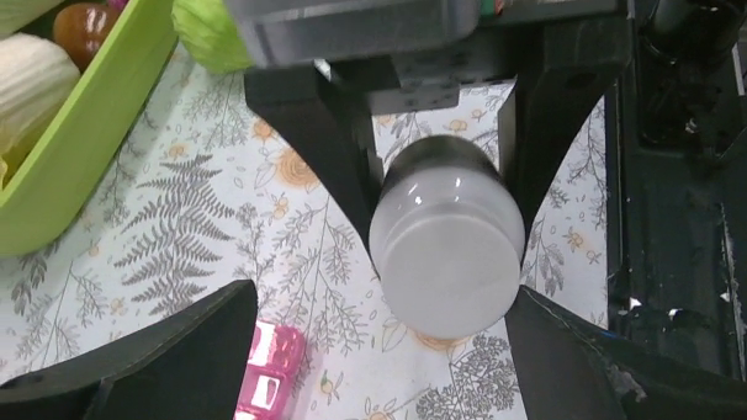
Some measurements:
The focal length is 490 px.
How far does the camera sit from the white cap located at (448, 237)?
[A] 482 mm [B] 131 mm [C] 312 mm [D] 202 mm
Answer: B
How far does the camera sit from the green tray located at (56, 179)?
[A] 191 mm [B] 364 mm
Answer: B
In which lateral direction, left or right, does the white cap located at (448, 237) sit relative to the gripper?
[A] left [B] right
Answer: B
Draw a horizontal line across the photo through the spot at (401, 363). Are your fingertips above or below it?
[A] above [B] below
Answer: A
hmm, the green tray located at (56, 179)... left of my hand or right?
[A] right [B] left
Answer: B
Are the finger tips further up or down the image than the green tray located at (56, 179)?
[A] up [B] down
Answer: B
